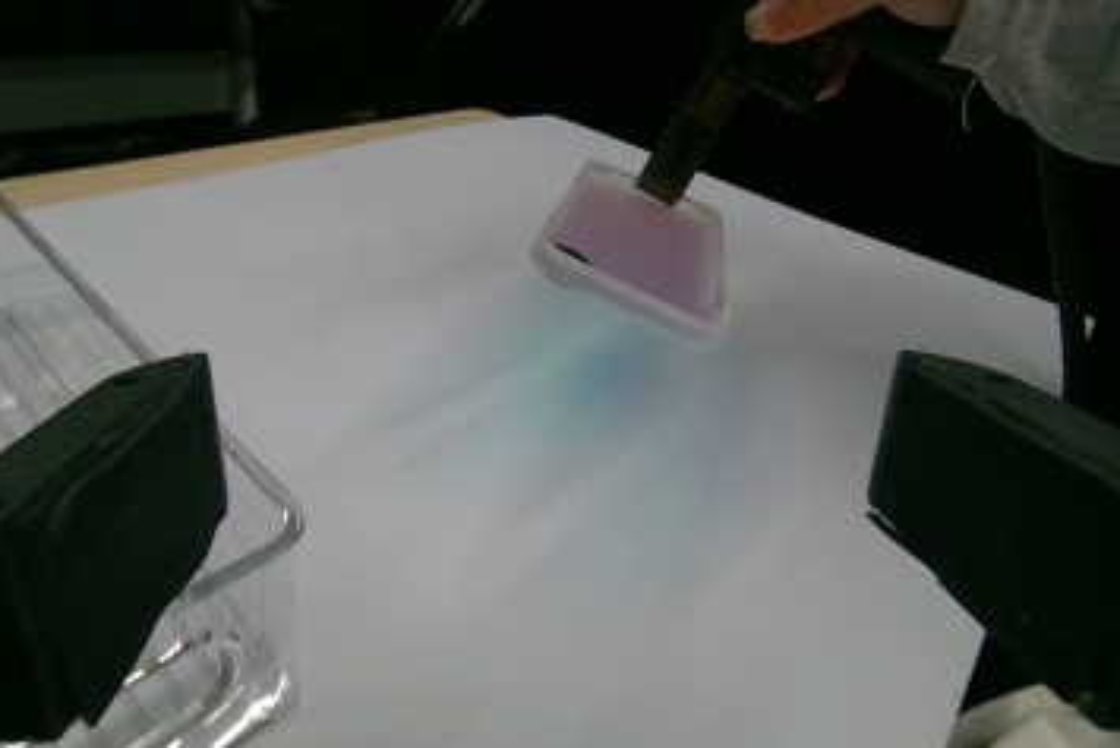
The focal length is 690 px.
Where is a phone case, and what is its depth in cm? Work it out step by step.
Pixel: (629, 247)
Edge pixels: (558, 208), (724, 287)
Span in the image = √((724 - 558)² + (287 - 208)²) = 184 px
Physical span ≈ 7.8 cm
Distance = focal length × physical span / span in the image = 690 × 7.8 / 184 = 29.2 cm
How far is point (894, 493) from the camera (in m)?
0.090
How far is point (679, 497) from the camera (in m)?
0.287
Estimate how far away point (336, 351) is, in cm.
33.2
